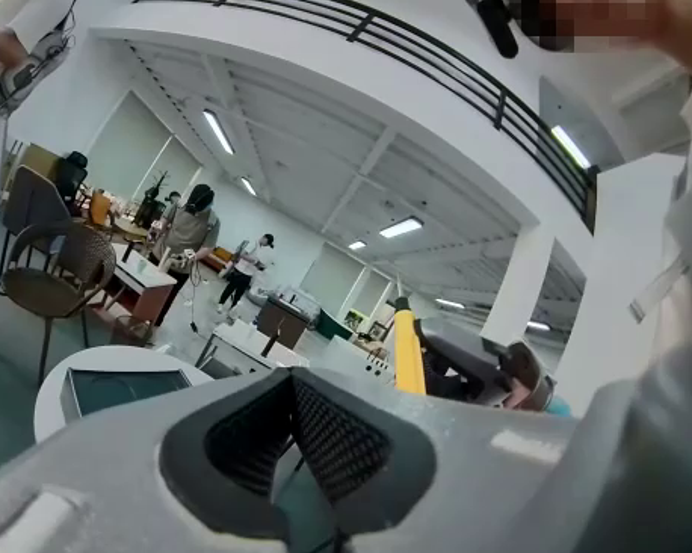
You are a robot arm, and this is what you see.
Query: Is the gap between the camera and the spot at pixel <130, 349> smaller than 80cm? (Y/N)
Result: Y.
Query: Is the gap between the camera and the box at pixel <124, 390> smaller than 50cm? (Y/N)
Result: Y.
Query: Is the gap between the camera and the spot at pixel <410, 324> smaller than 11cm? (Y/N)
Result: N.
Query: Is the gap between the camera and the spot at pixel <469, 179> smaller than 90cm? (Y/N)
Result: N.
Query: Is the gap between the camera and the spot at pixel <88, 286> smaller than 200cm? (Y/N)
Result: Y.
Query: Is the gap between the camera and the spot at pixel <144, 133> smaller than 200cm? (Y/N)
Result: N.
